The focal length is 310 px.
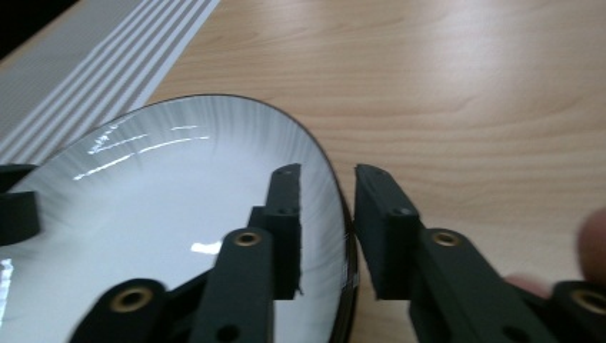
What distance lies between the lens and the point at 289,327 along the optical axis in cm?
10.8

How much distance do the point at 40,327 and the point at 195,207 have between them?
0.085m

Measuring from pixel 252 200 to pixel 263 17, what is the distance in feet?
0.773

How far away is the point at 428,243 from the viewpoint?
0.224ft

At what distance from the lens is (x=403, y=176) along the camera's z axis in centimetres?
16.5

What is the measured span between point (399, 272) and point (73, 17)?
2.060 feet

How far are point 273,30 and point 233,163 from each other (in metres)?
0.183

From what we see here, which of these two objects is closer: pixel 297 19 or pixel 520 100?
pixel 520 100

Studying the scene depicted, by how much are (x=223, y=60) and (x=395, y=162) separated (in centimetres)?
19.4

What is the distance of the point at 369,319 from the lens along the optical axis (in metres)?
0.130

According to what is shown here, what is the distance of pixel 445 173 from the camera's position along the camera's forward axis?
0.160 m

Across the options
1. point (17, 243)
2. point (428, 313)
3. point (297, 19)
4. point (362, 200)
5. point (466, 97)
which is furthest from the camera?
point (297, 19)

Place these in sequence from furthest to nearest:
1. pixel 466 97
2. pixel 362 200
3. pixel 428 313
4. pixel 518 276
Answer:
pixel 466 97
pixel 518 276
pixel 362 200
pixel 428 313

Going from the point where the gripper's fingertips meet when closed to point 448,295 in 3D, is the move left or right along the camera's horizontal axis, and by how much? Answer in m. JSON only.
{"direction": "right", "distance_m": 0.017}

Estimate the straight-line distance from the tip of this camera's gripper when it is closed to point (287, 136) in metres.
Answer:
0.040

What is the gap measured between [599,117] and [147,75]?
0.345 m

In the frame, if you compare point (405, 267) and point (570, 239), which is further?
point (570, 239)

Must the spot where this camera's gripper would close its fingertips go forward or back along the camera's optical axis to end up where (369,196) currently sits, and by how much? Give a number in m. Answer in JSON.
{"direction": "back", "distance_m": 0.029}

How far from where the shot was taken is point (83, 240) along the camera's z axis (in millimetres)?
166

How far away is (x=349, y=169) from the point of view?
17.7 centimetres

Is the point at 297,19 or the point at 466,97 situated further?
the point at 297,19

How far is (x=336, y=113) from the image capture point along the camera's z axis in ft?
0.675

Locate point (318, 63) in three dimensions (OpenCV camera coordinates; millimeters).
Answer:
(12, -85, 245)

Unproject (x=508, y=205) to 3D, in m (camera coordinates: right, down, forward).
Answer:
(0.095, 0.016, 0.142)

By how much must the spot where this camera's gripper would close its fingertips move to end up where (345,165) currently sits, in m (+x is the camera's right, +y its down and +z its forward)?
(0.016, -0.010, 0.067)

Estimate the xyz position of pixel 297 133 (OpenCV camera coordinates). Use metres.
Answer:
(-0.002, -0.016, 0.137)

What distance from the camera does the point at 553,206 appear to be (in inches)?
5.38
